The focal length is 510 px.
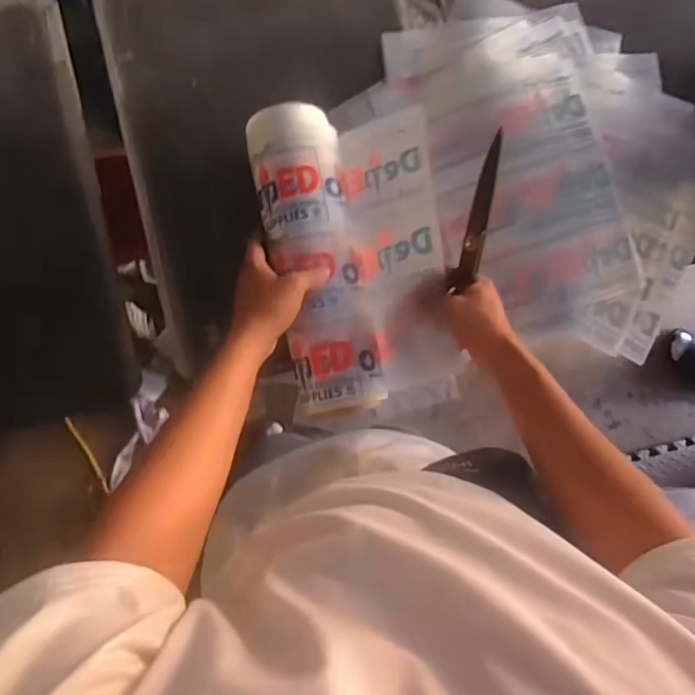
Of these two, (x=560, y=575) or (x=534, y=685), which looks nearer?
(x=534, y=685)

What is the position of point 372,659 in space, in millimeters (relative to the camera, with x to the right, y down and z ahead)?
(13, 149, 242)

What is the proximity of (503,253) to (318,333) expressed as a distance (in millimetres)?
263

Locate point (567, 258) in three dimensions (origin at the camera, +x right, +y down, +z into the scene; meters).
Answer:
(0.289, -0.116, 0.648)

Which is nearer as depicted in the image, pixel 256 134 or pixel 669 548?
pixel 669 548

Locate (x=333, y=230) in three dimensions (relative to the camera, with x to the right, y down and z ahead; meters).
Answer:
(-0.013, -0.134, 0.594)

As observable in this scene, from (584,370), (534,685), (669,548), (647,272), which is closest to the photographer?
(534,685)

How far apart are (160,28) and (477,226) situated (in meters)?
0.507

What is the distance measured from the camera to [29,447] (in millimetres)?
1406

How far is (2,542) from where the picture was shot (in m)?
1.386

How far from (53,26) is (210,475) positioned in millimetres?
641

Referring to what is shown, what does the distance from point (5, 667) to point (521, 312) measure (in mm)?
575

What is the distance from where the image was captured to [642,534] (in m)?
0.365

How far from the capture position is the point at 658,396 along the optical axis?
139.2 cm

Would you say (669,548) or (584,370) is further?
(584,370)

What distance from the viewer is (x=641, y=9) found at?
0.704 metres

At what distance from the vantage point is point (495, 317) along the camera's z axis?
50.2 centimetres

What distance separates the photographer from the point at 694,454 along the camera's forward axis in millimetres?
1377

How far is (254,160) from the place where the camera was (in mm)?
622

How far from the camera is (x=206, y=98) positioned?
71.5 cm

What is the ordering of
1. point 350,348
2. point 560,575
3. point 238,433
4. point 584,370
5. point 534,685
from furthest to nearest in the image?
point 584,370 > point 350,348 > point 238,433 > point 560,575 > point 534,685

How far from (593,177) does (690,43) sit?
252 mm

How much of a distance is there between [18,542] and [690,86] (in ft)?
5.700
